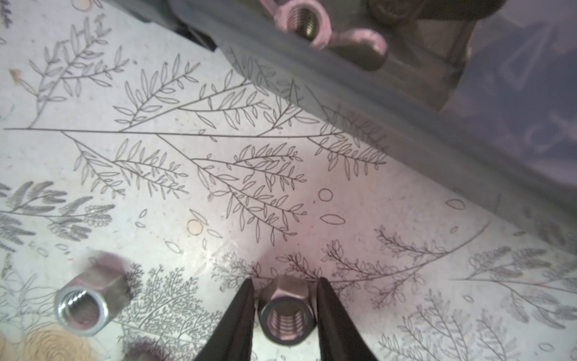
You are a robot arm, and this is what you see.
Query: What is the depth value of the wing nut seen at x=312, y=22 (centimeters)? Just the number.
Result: 7.0
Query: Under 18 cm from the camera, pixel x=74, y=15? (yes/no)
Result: yes
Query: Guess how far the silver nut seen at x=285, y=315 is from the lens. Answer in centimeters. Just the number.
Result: 9.6
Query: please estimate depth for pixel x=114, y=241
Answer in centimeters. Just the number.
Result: 9.7
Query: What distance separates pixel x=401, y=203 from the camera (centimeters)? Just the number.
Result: 9.3
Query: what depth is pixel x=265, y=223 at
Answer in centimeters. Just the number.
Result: 9.5
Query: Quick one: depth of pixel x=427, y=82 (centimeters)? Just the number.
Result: 8.7
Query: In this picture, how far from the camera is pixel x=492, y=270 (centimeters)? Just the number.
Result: 9.7
